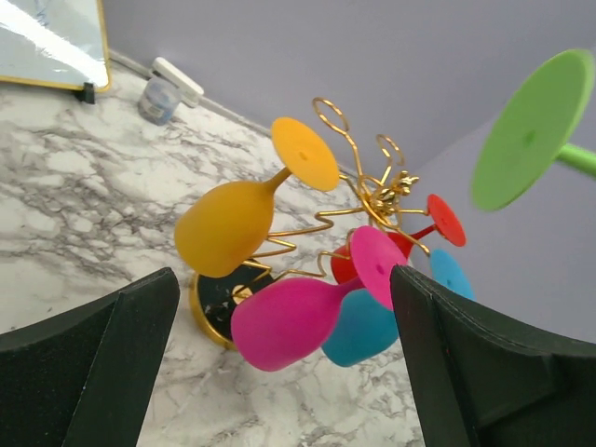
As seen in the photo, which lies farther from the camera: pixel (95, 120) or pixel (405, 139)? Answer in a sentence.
Pixel (405, 139) is further away.
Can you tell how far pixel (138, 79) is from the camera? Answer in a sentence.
That's 66.6 cm.
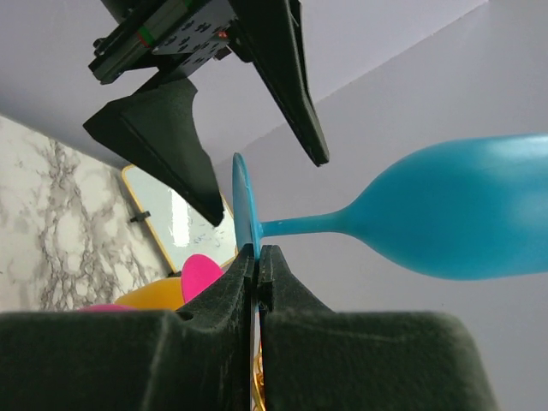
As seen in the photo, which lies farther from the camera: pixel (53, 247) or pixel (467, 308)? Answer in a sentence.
Pixel (467, 308) is further away.
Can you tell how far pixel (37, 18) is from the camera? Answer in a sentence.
That's 47.4 cm.
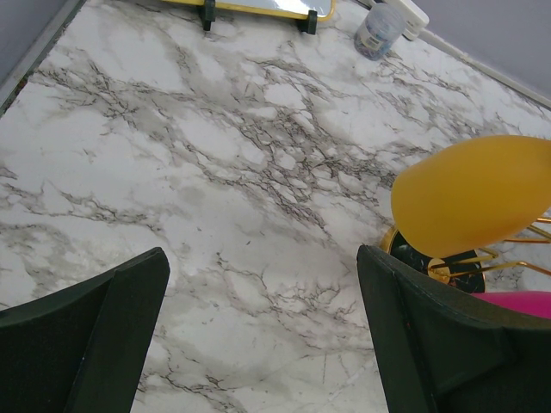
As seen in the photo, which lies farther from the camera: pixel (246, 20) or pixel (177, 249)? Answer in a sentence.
Pixel (246, 20) is further away.
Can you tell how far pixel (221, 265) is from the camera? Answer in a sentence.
That's 35.6 cm.
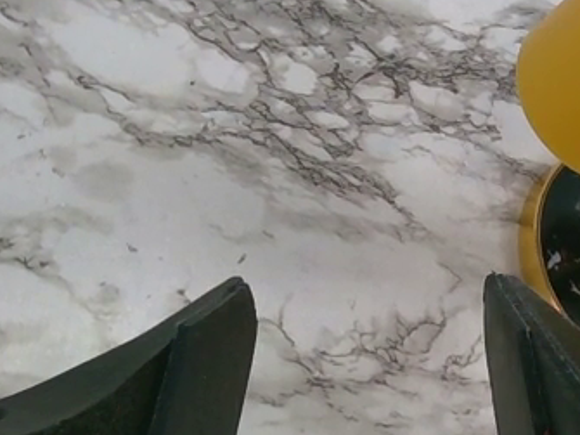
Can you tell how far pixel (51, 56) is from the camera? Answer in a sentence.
That's 38.5 cm.
